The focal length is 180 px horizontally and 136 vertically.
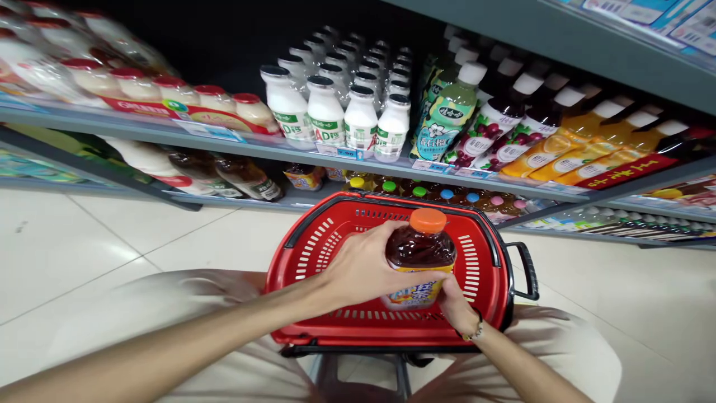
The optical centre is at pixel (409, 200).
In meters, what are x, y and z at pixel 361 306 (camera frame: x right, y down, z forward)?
(-0.118, 0.344, 0.433)

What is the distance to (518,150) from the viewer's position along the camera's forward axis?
312 mm

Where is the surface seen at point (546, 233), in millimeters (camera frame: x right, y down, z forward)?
(650, 212, 851)

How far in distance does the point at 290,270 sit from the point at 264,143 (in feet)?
1.062

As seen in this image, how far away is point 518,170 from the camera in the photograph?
14.83 inches

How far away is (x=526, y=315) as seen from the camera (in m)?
0.348

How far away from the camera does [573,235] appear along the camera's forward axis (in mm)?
936

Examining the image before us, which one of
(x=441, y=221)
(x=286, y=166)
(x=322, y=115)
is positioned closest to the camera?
(x=441, y=221)

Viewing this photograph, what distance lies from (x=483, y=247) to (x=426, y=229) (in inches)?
13.68

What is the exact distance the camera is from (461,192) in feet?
2.077

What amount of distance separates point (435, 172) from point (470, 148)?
3.52 inches

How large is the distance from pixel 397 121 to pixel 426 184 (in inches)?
14.51

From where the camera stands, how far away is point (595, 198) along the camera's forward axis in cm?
46.0

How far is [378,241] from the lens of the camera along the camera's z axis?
19.8cm

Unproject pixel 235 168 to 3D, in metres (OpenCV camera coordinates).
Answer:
(-0.430, -0.101, 0.439)

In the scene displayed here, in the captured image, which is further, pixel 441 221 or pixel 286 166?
pixel 286 166

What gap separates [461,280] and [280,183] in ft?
2.305

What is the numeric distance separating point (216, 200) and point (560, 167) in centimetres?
95.9

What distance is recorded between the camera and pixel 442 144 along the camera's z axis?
304 millimetres

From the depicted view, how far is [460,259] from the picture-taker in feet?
1.797

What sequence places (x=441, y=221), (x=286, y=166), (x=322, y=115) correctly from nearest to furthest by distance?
1. (x=441, y=221)
2. (x=322, y=115)
3. (x=286, y=166)
